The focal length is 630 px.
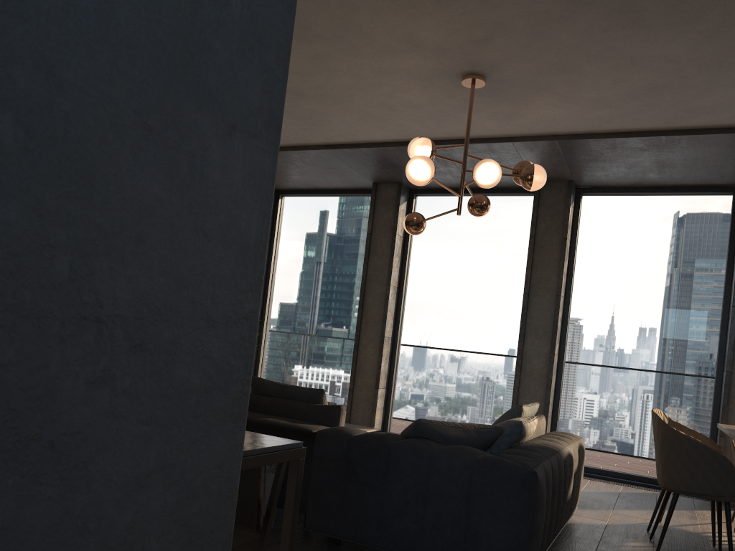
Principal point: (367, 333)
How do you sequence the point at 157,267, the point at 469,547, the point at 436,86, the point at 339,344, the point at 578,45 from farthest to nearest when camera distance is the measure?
1. the point at 339,344
2. the point at 436,86
3. the point at 578,45
4. the point at 469,547
5. the point at 157,267

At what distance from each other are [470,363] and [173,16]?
669 centimetres

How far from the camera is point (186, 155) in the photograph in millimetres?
675

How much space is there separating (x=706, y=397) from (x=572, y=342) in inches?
53.4

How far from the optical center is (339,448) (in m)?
3.15

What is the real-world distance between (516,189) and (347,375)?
9.66 feet

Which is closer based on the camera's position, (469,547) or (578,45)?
(469,547)

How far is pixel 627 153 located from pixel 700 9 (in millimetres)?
2206

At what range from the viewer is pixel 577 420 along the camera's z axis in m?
6.62

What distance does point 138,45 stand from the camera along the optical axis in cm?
60

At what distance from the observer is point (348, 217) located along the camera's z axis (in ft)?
26.1

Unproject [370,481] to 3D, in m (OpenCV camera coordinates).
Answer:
(0.01, 0.71, 3.05)

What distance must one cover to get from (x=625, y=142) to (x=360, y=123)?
2.29 metres

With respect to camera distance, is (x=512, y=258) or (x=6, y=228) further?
(x=512, y=258)

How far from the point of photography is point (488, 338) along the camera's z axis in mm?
7087

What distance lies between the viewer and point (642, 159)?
5.71 metres

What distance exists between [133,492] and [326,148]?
616cm

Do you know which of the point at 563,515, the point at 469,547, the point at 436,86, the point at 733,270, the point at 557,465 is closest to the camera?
the point at 469,547

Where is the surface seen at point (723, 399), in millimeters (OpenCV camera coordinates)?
(3268, 602, 5812)

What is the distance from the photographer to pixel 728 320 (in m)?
6.07

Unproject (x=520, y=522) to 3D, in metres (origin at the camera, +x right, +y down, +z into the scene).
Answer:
(0.67, 0.82, 2.75)

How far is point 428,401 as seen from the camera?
7.33 m
